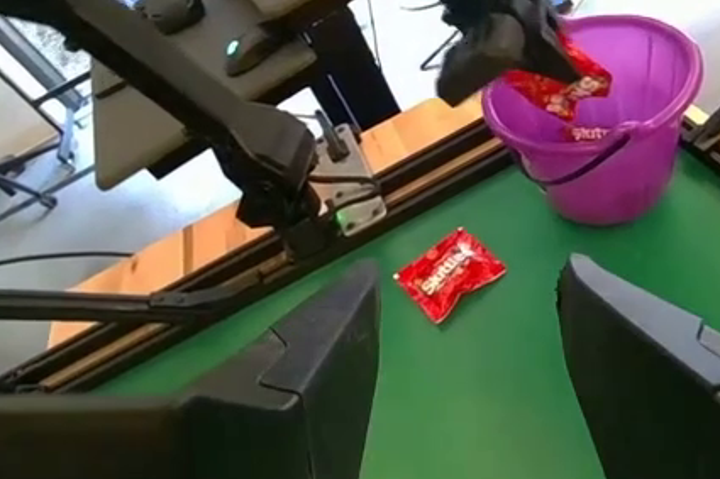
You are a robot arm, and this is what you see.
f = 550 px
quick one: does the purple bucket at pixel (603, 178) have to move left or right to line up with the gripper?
Left.

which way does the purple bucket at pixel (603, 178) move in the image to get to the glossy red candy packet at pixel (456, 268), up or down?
Down.

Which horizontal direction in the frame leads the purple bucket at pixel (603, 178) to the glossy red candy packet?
Left.

